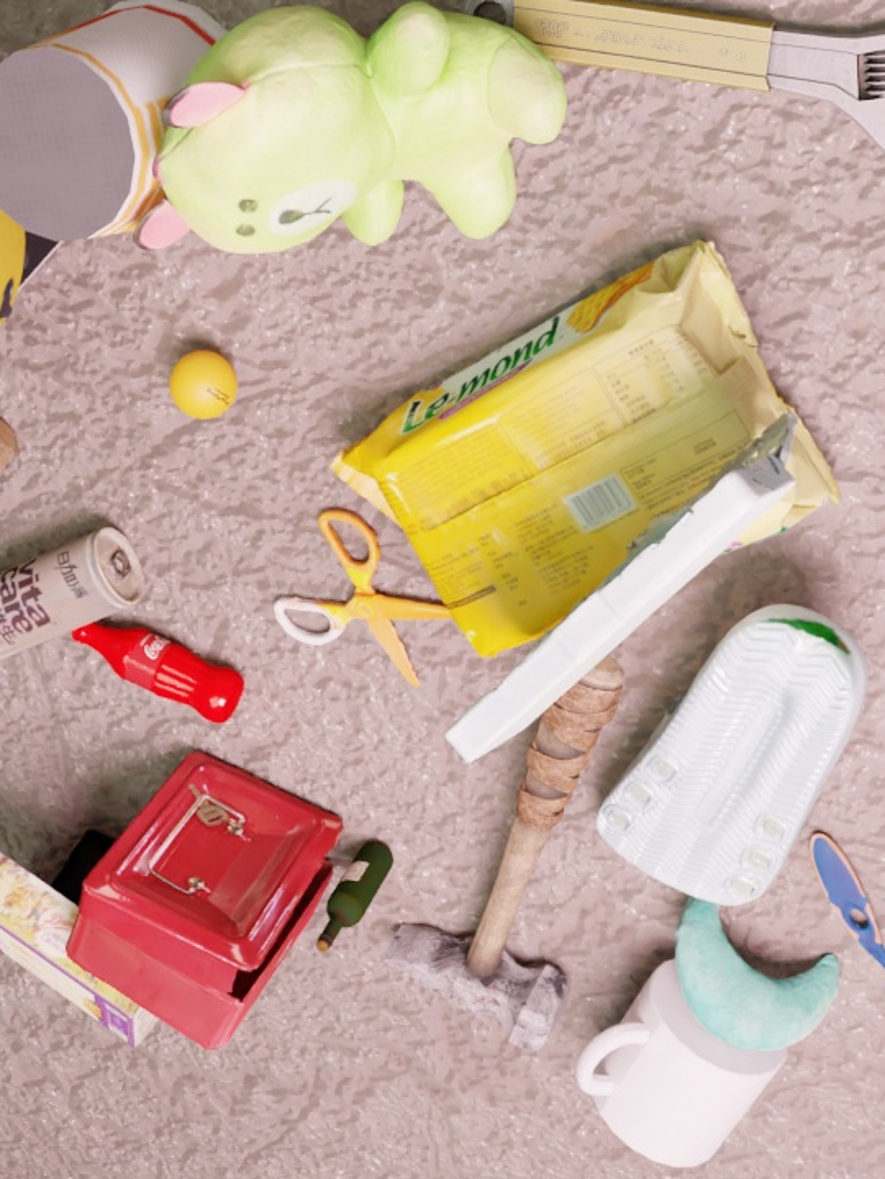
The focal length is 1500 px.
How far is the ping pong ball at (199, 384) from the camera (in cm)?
88.8
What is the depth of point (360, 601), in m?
0.93
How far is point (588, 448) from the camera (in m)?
0.78
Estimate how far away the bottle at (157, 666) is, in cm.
99.0
